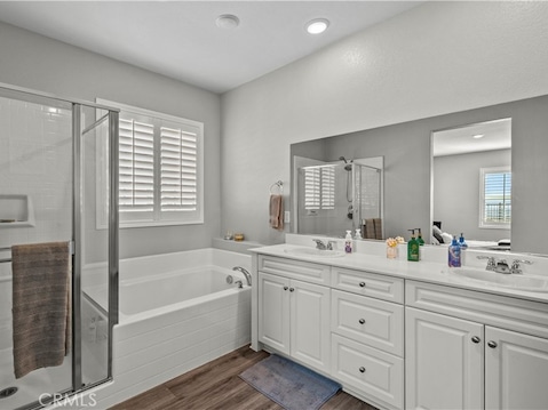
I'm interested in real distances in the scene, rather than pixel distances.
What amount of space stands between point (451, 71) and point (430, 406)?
2.05 metres

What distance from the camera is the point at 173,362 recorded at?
2057 millimetres

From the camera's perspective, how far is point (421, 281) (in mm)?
1711

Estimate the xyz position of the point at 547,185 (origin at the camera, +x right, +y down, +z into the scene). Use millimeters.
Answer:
(1468, -106, 1812)

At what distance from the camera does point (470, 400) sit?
1.56 m

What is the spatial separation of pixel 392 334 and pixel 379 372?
267 millimetres

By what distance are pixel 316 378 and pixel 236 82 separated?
3.01 m

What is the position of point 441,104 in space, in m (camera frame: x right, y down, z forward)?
(1.12, -0.69, 2.19)

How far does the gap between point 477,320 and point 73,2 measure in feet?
10.2

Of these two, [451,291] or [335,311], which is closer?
[451,291]

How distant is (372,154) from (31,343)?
2.58 metres

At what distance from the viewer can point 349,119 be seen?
2609 mm

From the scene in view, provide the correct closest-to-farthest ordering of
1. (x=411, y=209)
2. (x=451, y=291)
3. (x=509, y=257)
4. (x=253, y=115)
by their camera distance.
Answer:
(x=451, y=291)
(x=509, y=257)
(x=411, y=209)
(x=253, y=115)

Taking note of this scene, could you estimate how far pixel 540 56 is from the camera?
6.13ft

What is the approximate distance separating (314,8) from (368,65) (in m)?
0.63

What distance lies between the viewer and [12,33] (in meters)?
2.08

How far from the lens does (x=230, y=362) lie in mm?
2307

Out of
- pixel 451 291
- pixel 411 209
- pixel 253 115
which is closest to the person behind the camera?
pixel 451 291

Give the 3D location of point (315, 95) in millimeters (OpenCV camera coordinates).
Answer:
(360, -1020, 2806)

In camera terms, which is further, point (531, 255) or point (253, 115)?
point (253, 115)

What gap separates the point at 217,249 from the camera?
3.55m

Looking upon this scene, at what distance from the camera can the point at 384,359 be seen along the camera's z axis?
1.82 metres

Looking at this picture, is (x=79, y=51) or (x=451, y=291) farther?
(x=79, y=51)
